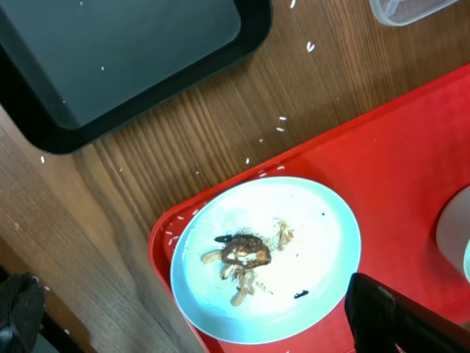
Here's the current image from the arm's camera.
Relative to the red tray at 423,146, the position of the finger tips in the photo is lower.
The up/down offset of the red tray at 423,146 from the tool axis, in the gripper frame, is 1.3 inches down.
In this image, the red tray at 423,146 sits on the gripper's right.
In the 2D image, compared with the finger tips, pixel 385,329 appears lower.
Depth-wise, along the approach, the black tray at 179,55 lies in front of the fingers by 7.6 inches.
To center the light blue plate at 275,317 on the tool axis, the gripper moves 3.4 inches right and 8.3 inches down.
